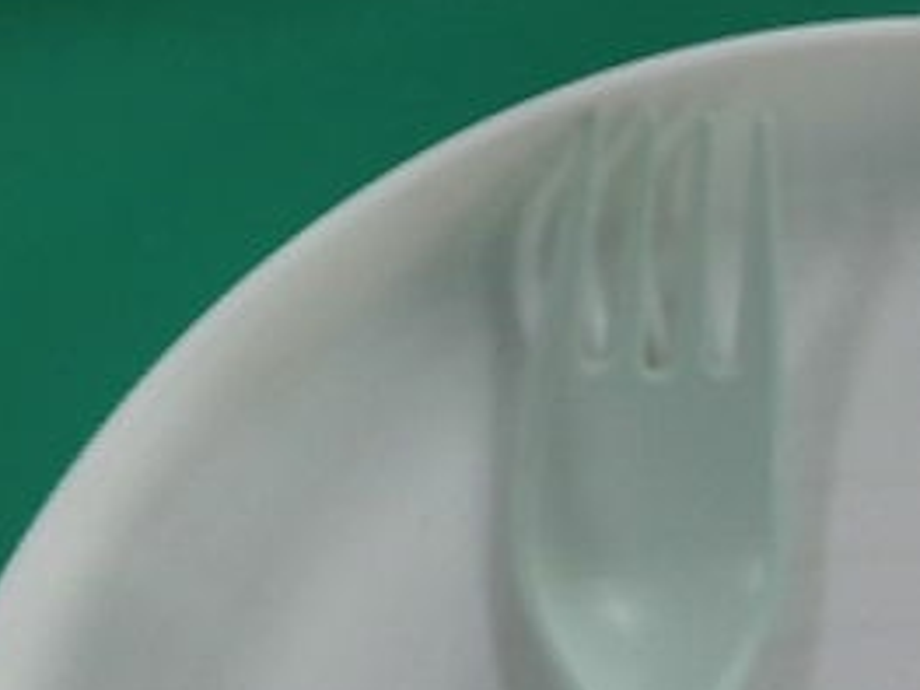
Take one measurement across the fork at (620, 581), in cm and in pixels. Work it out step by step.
Physical span ~ 2.4 cm
Opposite edges: (515, 581), (778, 581)
Span in pixels = 778 - 515 = 263 px
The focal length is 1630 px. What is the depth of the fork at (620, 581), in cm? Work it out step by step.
Distance from the camera = focal length * physical span / span in pixels = 1630 * 2.4 / 263 = 14.9 cm
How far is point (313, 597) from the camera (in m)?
0.150
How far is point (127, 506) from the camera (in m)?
0.142
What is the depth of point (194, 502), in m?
0.146
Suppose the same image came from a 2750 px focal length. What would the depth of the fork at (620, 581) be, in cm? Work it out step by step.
Distance from the camera = focal length * physical span / span in pixels = 2750 * 2.4 / 263 = 25.1 cm
